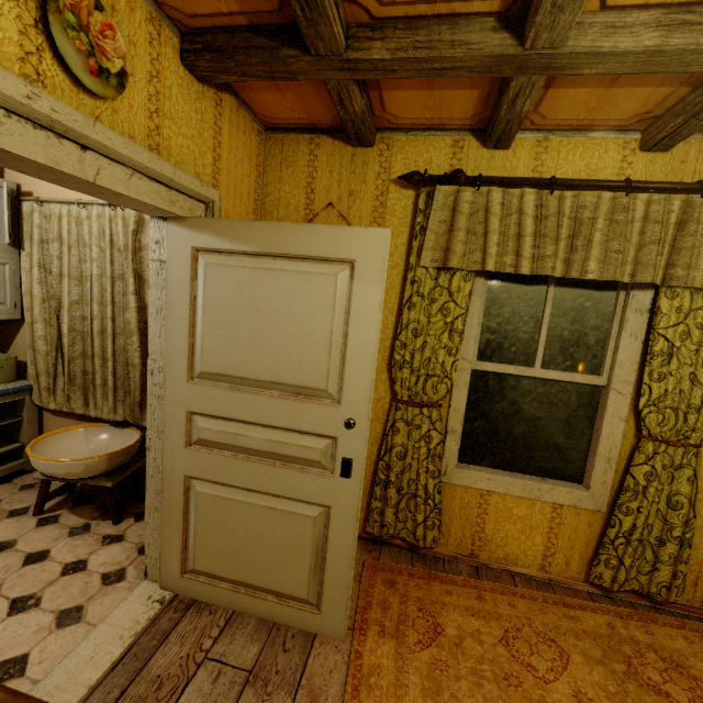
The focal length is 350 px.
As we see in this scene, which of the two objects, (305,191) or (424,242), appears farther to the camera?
(305,191)

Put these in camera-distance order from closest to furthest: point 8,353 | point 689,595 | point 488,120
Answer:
point 488,120, point 689,595, point 8,353

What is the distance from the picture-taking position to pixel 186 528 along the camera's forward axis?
198 centimetres

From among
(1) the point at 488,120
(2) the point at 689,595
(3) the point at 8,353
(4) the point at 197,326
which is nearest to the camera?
(4) the point at 197,326

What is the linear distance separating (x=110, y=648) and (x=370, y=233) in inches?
91.5

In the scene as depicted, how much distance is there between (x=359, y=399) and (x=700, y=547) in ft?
8.08

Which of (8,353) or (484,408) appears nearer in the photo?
(484,408)

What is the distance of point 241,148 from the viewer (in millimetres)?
2197

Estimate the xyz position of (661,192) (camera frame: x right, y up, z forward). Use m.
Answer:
(1.80, 0.92, 2.04)

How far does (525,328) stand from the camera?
237cm

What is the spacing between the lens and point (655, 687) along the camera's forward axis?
179 centimetres

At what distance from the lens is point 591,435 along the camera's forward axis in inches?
93.0

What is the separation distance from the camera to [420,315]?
2.28m

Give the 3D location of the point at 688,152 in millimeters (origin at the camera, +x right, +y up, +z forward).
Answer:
(1909, 1130, 1993)

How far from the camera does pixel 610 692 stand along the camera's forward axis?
174cm

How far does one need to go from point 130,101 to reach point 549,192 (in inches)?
83.2

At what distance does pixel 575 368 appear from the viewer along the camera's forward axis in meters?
2.33

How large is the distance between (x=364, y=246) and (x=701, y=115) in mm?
1713

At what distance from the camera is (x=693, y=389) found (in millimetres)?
2035

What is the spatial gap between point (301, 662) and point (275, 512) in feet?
2.39

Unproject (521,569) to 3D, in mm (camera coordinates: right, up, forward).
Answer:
(1195, -1535, 2475)

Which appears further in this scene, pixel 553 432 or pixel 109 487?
pixel 109 487

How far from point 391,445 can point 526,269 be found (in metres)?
1.41
